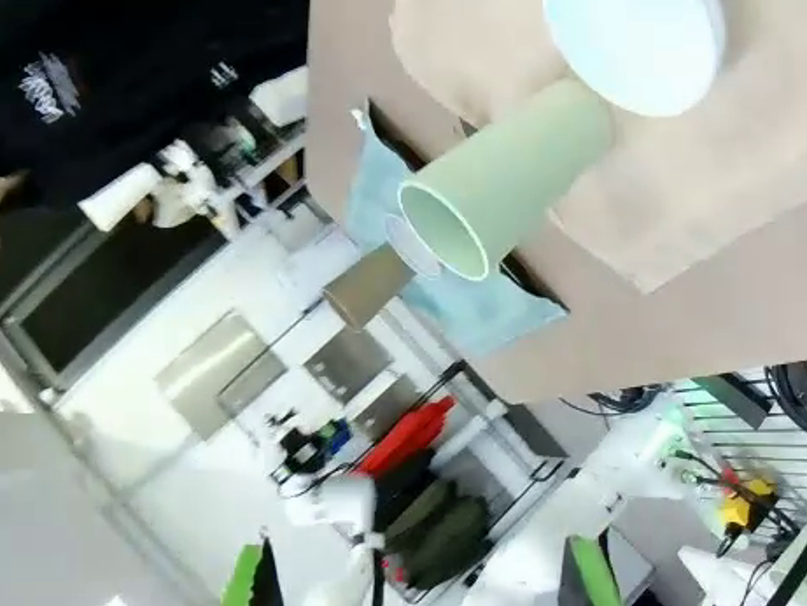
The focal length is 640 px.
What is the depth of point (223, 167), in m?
2.940
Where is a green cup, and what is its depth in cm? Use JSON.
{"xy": [482, 197], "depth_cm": 38.8}
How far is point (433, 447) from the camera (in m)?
4.633
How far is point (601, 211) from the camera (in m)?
0.506
